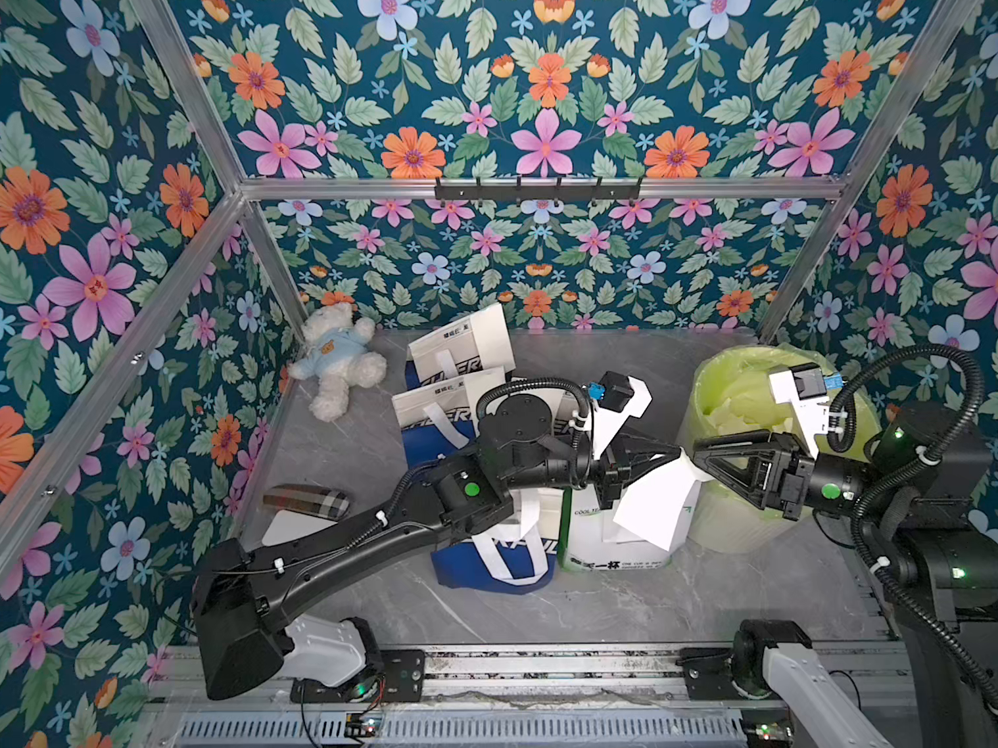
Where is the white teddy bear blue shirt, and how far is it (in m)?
(339, 358), 1.071 m
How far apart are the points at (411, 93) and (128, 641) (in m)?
0.970
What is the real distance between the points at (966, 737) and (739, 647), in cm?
33.3
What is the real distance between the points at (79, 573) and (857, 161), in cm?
141.6
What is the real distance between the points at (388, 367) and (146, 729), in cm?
69.1
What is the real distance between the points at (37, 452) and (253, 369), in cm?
49.4
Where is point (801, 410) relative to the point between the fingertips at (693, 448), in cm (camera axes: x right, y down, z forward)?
8.7, -4.5, -5.0
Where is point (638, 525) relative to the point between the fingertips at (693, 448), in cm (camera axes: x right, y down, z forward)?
-5.1, 9.4, 3.6
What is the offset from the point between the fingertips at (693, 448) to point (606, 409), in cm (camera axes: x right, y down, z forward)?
-10.1, -4.4, -3.1
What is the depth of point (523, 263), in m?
1.114
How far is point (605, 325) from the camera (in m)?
1.250
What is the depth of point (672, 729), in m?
0.712
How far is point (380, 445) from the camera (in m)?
1.028
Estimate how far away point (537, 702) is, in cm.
73.5
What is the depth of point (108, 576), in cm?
68.2
